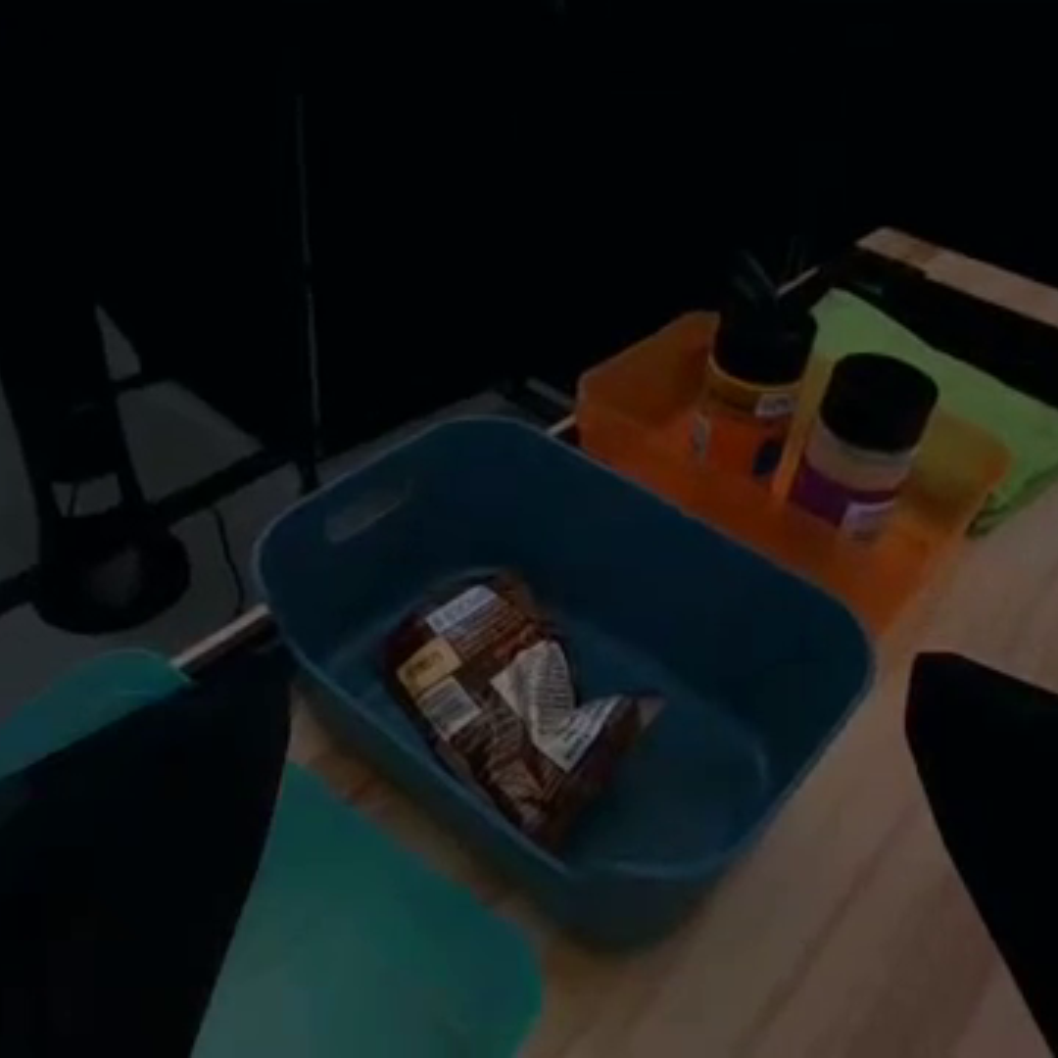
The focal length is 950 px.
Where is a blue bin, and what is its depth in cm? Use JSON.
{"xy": [753, 636], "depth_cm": 37.6}
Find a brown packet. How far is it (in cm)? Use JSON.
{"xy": [504, 692], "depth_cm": 36.6}
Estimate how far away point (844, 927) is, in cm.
33.9
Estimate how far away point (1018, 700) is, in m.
0.091
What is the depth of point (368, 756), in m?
0.361
